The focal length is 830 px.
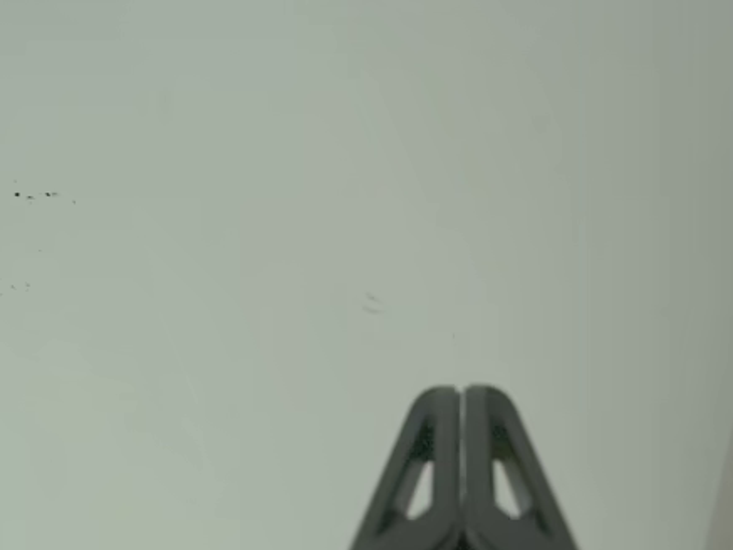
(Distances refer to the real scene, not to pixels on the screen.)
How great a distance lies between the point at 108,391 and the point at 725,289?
1.708 feet

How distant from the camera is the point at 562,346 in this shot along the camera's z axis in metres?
0.651

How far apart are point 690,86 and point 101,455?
58.5 cm

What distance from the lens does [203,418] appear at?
73.1 cm

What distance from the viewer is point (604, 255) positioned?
60.7 centimetres

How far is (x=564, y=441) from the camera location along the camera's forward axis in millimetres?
697

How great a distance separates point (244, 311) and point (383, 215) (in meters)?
0.145

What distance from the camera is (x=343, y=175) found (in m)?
0.607

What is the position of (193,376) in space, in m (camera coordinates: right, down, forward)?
(-0.146, 0.087, 0.710)

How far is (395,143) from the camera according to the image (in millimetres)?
590

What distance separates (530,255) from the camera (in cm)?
61.6

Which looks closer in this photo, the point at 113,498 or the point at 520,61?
the point at 520,61

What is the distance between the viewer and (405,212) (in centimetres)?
61.3

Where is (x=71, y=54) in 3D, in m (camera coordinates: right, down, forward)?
(-0.198, -0.148, 0.593)

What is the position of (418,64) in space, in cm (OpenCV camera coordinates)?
(3.6, -13.9, 56.2)

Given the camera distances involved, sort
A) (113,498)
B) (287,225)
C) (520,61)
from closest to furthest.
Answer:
1. (520,61)
2. (287,225)
3. (113,498)

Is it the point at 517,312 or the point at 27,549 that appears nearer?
the point at 517,312

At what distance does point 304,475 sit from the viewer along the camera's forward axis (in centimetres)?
75.1

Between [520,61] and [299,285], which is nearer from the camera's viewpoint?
[520,61]

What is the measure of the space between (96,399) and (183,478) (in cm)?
10.8

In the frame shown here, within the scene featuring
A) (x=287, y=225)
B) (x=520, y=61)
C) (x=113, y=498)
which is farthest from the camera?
(x=113, y=498)

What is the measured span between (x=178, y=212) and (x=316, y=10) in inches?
7.27

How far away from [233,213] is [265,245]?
0.109 ft
